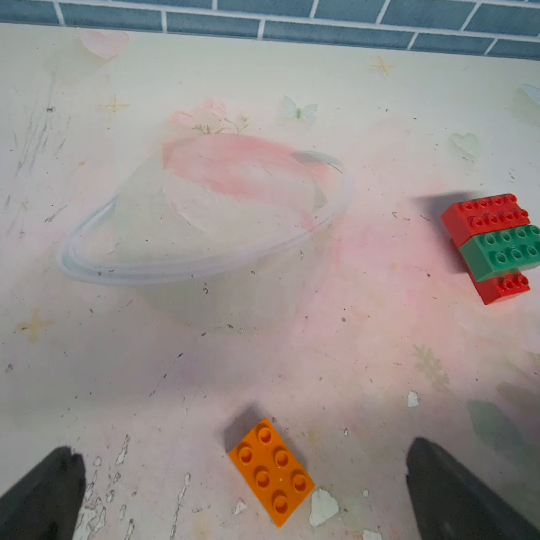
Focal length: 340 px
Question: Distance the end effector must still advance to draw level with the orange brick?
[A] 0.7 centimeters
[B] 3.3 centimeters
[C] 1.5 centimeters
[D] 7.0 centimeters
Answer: D

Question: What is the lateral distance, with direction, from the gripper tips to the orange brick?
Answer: 1.7 centimeters right

